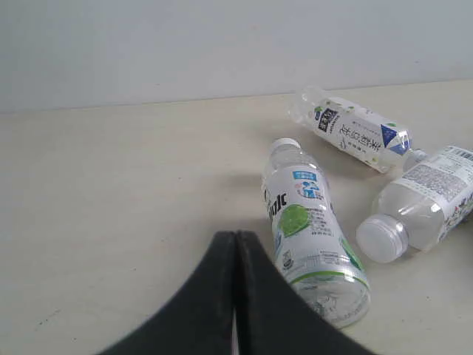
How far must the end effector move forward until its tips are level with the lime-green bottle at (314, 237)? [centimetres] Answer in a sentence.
I'd say 14.3 cm.

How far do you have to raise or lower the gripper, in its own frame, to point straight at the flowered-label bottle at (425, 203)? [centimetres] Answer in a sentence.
The gripper should go 8.0 cm down.

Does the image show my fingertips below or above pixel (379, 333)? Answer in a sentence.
In the image, the fingertips are above pixel (379, 333).

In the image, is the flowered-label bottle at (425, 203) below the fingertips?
No.

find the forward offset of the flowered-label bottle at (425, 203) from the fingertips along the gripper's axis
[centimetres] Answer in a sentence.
That'd be 19.4 cm.

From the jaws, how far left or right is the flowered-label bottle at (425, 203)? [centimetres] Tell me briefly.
Maybe 16.9 cm to the right.

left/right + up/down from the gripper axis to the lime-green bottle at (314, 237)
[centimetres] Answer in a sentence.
You'd move 6.0 cm to the right and 8.3 cm down.

